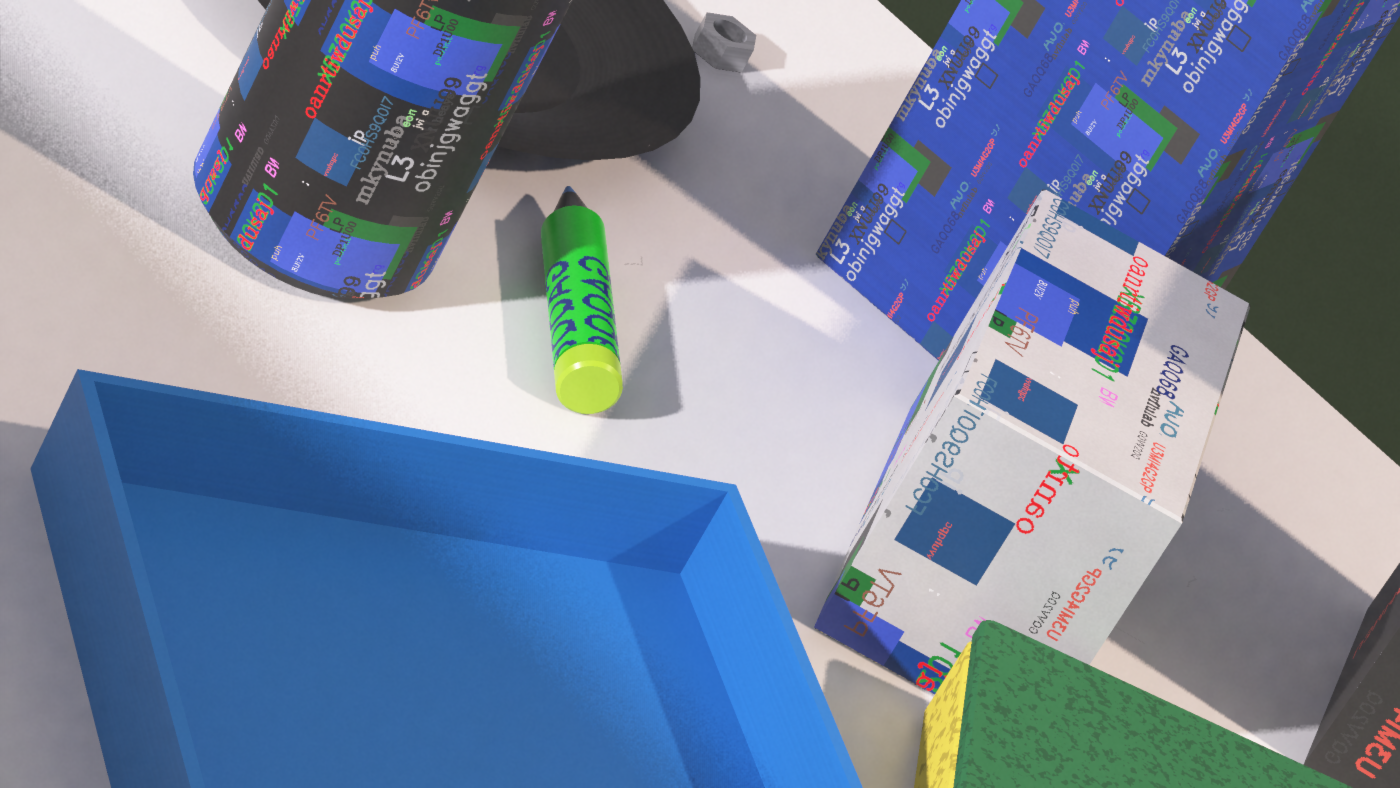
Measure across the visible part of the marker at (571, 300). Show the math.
Actual span ≈ 1.7 cm
Edges: (547, 303), (612, 296)
Span in the image = √((612 − 547)² + (303 − 296)²) = 65 px
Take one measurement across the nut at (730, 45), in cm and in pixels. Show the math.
Actual span ≈ 1.7 cm
Edges: (698, 28), (749, 56)
Span in the image = √((749 − 698)² + (56 − 28)²) = 58 px
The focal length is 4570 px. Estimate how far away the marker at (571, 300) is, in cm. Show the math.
Distance = focal length × actual span ÷ span in the image = 4570 × 1.7 ÷ 65 = 119.5 cm
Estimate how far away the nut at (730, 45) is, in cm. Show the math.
Distance = focal length × actual span ÷ span in the image = 4570 × 1.7 ÷ 58 = 133.9 cm
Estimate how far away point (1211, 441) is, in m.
1.274
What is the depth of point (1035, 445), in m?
1.077
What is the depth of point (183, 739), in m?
0.931
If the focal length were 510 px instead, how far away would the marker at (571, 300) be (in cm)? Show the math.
Distance = focal length × actual span ÷ span in the image = 510 × 1.7 ÷ 65 = 13.3 cm
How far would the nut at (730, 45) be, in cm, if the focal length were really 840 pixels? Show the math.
Distance = focal length × actual span ÷ span in the image = 840 × 1.7 ÷ 58 = 24.6 cm
